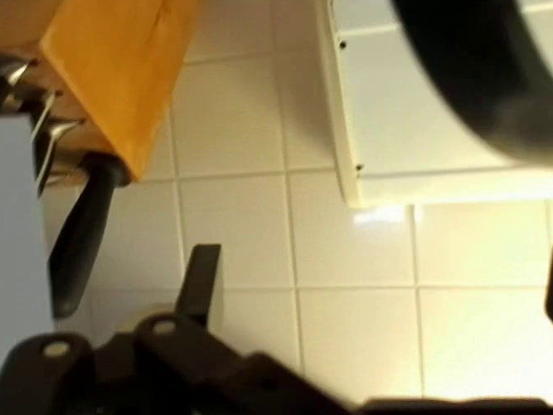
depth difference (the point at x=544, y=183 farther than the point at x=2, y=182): 19.3 centimeters.
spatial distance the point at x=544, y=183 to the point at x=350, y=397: 28.6 centimeters.
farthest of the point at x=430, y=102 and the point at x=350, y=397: The point at x=350, y=397.
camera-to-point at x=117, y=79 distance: 38.7 centimeters.
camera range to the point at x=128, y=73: 40.2 centimeters.
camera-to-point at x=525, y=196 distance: 43.8 centimeters.
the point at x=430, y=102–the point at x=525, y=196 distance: 9.6 centimeters.
